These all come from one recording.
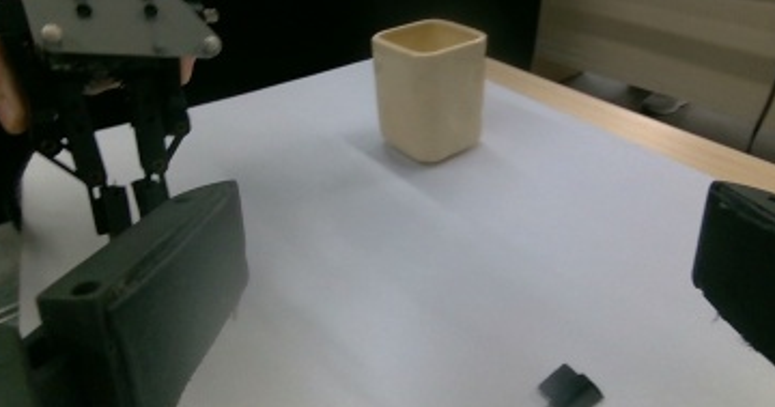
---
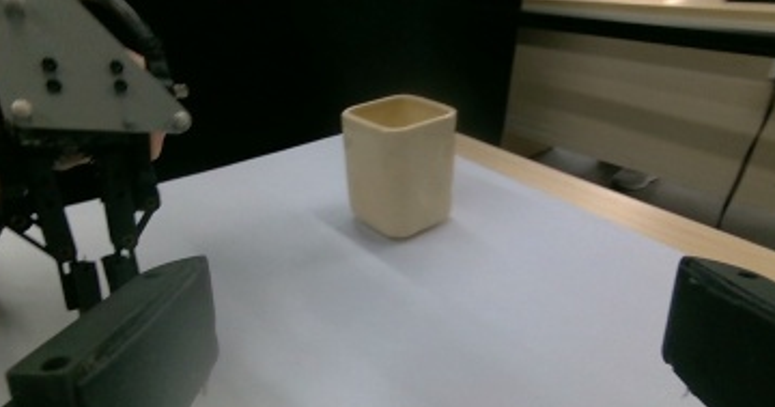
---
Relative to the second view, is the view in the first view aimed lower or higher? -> lower
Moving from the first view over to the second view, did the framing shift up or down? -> up
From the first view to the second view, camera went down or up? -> up
